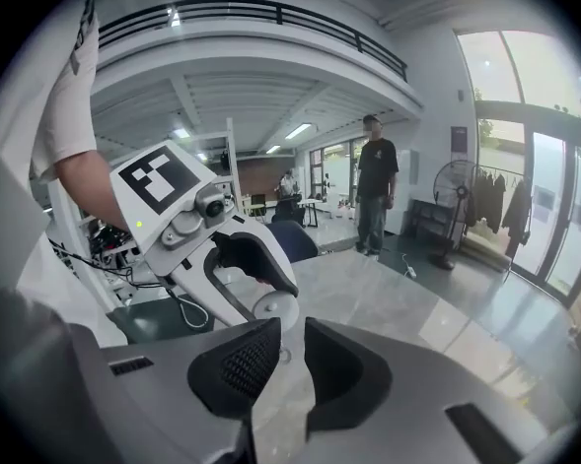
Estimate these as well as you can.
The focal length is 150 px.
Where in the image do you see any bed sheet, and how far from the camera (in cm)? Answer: I can't see the bed sheet here.
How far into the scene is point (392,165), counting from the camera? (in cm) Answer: ~133 centimeters.
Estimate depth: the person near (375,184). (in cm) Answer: ~149 centimeters.
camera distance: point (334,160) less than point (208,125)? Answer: Nope.
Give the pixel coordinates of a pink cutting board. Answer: I'd need a view that shows the pink cutting board, and this one doesn't.
